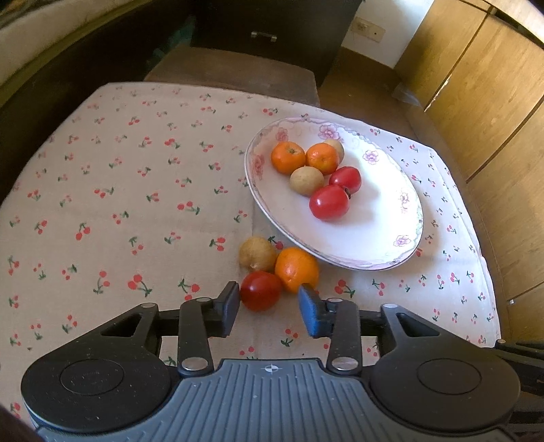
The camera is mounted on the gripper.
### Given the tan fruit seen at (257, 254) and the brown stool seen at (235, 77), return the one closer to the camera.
tan fruit

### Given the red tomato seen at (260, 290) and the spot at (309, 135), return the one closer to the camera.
red tomato seen at (260, 290)

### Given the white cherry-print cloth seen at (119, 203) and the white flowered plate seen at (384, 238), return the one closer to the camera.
white cherry-print cloth

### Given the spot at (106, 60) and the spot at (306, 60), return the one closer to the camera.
spot at (106, 60)

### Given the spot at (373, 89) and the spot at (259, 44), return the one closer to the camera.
spot at (259, 44)

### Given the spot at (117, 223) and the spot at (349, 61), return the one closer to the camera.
spot at (117, 223)

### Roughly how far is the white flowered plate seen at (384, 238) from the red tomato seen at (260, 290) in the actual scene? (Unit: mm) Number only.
139

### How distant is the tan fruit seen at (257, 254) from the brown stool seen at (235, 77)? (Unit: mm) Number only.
309

